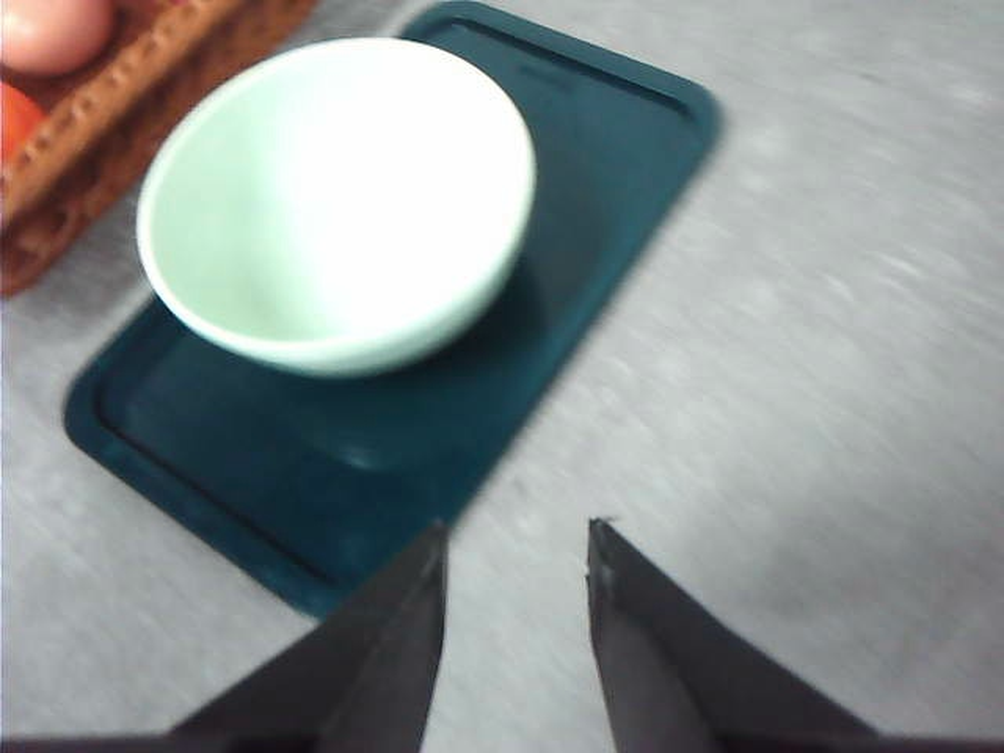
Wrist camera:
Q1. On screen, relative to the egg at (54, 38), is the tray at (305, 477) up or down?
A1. down

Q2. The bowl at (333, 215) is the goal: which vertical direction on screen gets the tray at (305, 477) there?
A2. up

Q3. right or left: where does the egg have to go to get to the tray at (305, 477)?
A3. right

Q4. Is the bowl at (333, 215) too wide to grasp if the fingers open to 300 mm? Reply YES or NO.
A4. NO

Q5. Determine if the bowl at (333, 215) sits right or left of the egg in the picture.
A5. right

